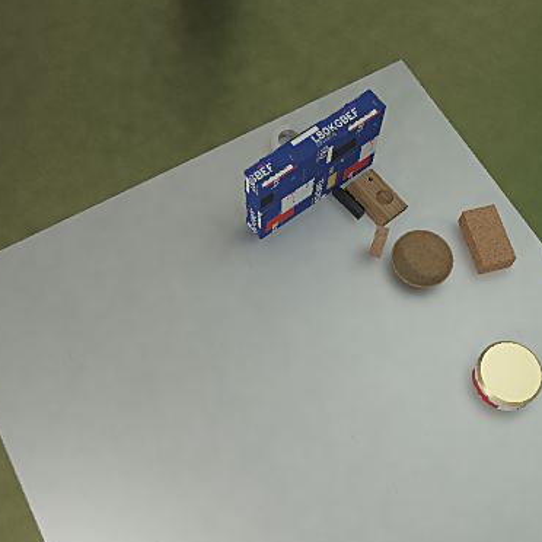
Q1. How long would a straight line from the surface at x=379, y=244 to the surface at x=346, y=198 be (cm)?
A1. 9.5

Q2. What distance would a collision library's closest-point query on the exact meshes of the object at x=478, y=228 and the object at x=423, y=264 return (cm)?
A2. 3.2

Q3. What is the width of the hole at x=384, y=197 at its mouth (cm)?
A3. 2.5

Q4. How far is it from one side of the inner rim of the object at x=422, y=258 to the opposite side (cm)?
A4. 8.1

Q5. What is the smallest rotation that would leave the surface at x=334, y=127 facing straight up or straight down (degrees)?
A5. 1

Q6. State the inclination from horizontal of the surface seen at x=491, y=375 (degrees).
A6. 0

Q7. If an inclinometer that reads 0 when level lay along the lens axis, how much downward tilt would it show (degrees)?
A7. 69

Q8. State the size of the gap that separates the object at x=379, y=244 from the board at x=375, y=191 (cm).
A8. 2.6

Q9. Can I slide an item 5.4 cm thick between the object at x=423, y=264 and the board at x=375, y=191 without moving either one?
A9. No

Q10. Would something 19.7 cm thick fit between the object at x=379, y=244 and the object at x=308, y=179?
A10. No

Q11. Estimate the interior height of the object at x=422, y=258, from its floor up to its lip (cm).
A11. 1.7

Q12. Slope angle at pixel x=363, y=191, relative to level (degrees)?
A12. 1

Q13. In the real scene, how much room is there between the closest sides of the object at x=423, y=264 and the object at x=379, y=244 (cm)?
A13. 1.2

